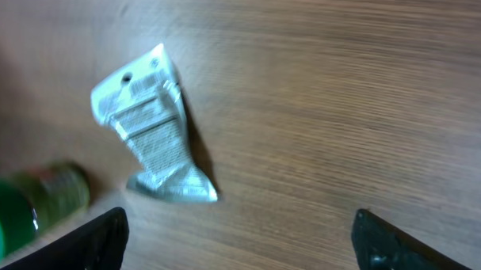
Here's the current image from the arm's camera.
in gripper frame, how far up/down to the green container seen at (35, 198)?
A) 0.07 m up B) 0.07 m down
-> B
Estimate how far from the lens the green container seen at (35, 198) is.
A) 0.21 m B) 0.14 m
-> A
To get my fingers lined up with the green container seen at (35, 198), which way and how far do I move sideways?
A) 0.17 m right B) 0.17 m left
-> B
